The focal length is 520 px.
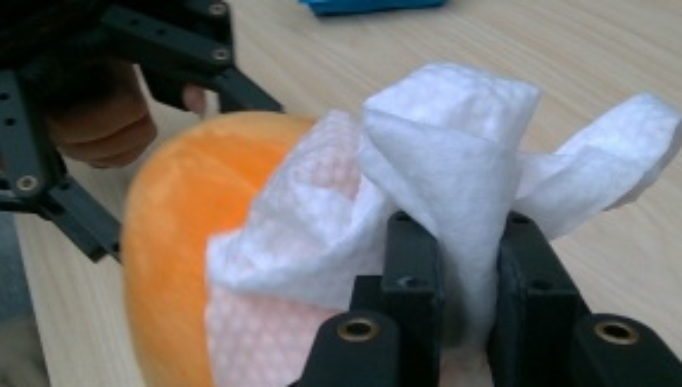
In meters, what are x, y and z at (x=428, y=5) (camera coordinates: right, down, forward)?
(0.066, -0.139, 0.380)

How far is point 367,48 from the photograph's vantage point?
36.3 centimetres

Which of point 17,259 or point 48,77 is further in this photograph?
point 17,259

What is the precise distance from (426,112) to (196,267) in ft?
0.183

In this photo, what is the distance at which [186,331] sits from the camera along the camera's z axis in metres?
0.109

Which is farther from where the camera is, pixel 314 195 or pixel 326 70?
pixel 326 70

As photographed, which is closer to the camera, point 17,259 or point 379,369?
point 379,369

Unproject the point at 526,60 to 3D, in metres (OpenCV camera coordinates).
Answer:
(0.116, -0.083, 0.314)

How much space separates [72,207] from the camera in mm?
175

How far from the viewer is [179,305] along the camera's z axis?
0.109 metres

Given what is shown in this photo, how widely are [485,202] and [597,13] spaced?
0.308 meters

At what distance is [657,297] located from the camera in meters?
0.193

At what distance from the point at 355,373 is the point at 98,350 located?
0.741 feet

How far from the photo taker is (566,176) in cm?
10.0

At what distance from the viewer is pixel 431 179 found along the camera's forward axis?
8.8 cm

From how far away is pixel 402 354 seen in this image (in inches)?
2.88

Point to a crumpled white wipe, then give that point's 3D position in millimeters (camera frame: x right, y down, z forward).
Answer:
[426,210], at (15, 3, 90)

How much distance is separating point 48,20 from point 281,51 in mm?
203
